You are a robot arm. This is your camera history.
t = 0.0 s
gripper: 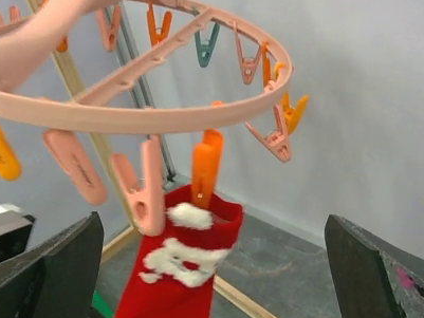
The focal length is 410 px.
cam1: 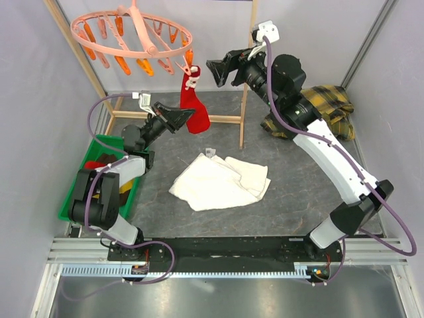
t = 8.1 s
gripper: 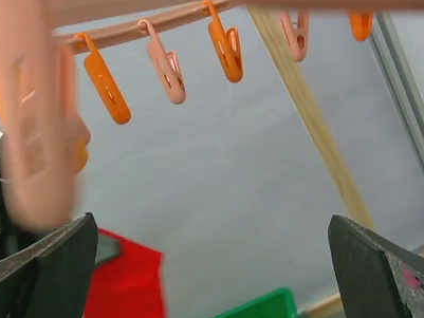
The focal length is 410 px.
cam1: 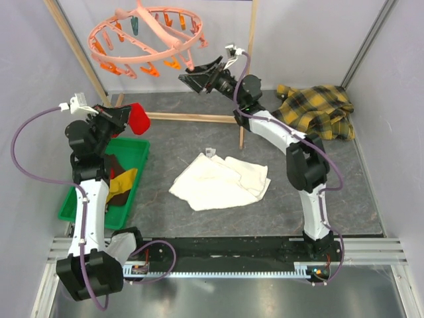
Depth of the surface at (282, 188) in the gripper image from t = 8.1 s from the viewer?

Around 680 millimetres.

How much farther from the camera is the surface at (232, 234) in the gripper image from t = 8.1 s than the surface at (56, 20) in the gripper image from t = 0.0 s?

408 millimetres.

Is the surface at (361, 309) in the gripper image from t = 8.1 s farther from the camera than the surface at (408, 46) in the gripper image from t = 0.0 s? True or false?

False.

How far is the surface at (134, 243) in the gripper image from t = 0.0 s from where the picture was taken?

Around 824 millimetres.

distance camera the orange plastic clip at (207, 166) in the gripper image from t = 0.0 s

Around 276 millimetres.

